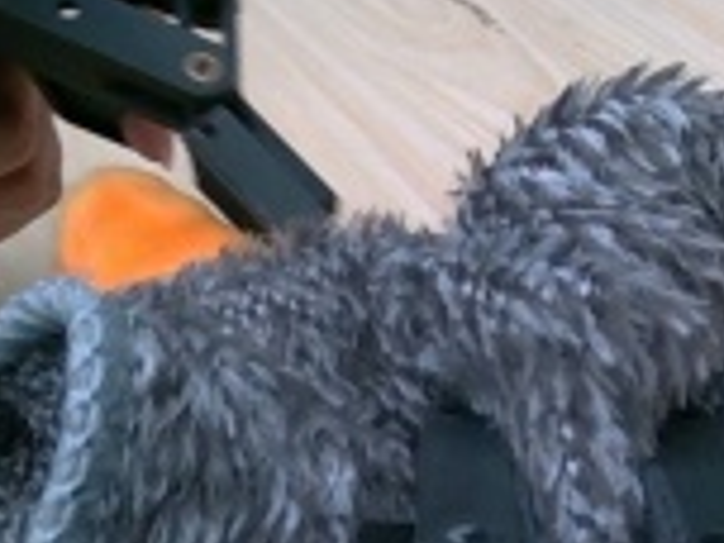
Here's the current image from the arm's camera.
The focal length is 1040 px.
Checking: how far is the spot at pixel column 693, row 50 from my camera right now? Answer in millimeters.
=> Approximately 373 millimeters.
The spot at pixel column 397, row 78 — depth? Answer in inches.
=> Approximately 15.6 inches.
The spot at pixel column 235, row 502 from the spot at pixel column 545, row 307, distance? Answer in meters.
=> Approximately 0.032 meters.
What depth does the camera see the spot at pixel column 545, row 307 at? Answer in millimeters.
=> Approximately 86 millimeters.
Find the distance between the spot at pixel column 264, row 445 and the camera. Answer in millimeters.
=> Approximately 94 millimeters.
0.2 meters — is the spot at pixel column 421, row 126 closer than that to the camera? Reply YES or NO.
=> NO.
